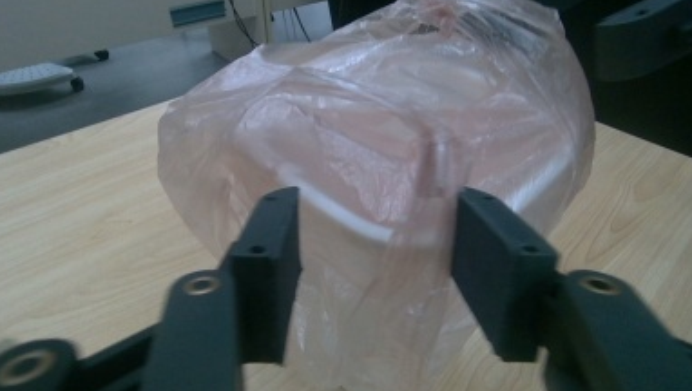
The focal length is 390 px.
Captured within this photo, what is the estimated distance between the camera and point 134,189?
1.187ft

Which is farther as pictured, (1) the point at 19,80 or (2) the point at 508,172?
(1) the point at 19,80

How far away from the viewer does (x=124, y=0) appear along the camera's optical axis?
129.0 cm

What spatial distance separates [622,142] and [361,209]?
0.475 metres

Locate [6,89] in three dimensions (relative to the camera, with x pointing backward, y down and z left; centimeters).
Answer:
(-158.0, -44.5, 142.5)

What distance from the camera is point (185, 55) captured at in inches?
82.19

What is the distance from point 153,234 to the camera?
0.321 meters

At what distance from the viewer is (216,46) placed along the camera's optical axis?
6.808 feet

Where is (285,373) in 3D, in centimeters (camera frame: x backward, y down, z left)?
(-24.0, 11.0, 3.8)

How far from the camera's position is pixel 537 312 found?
76mm

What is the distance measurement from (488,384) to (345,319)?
0.146 m

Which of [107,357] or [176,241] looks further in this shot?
[176,241]

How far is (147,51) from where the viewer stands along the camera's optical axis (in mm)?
2110

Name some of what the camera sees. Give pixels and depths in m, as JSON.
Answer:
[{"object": "bag", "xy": [375, 122], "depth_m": 0.130}]

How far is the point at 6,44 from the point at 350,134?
153.1 cm

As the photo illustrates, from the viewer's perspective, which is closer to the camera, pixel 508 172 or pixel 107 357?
pixel 107 357

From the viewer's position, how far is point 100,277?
285mm

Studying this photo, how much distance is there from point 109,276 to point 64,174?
0.156 m
